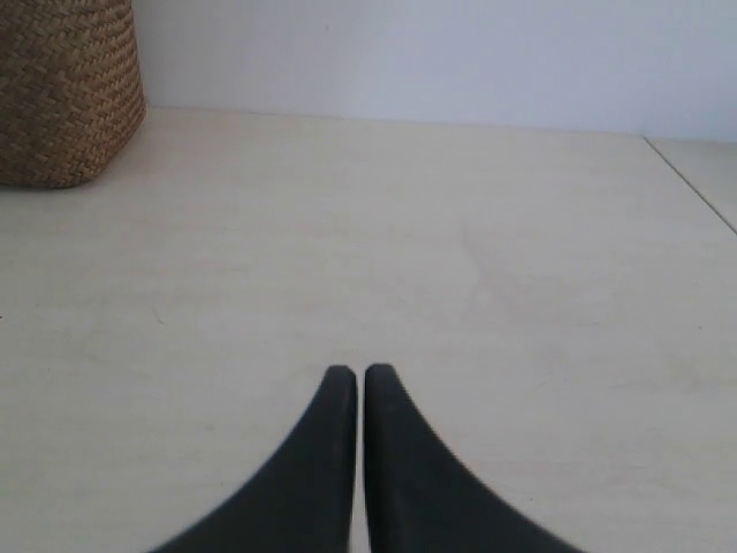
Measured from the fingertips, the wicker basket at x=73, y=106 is 0.438 m away.
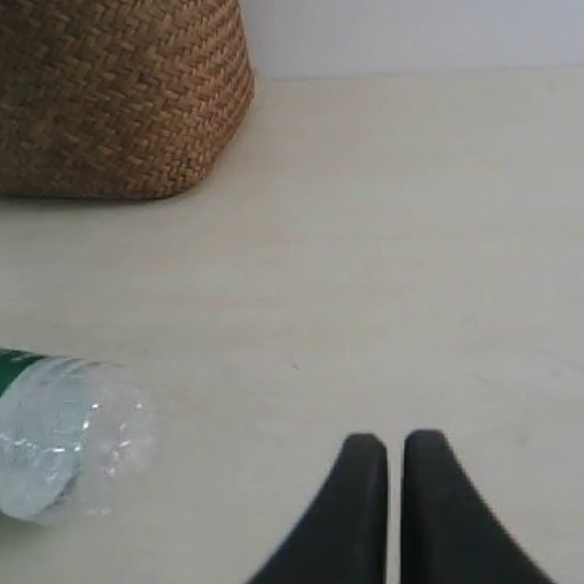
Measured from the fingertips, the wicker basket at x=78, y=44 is 0.414 m away.
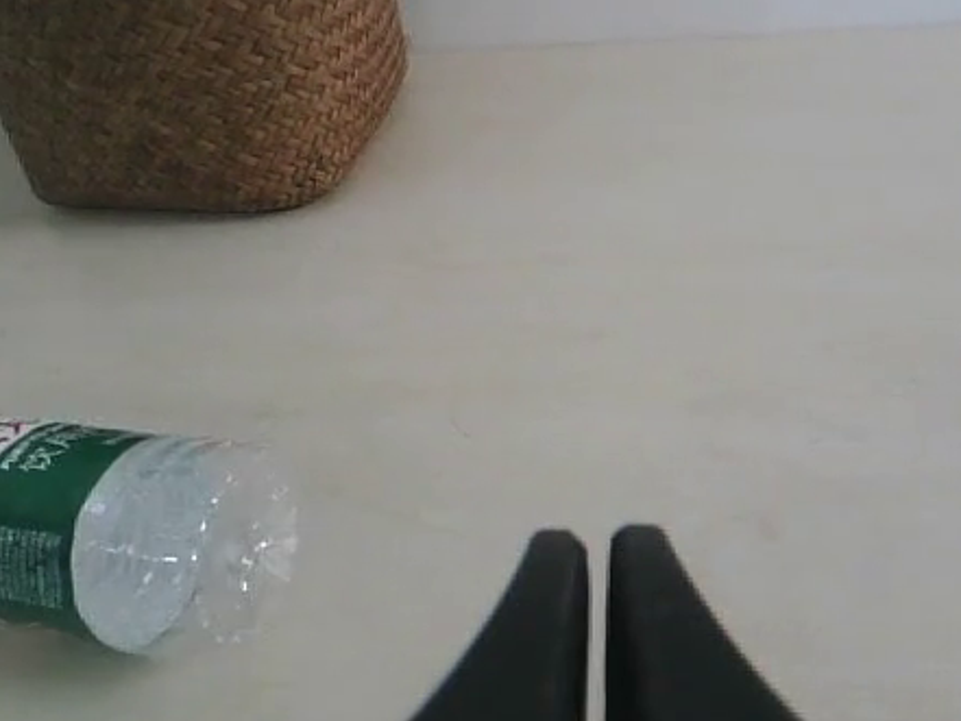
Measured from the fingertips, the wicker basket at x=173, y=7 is 0.415 m away.
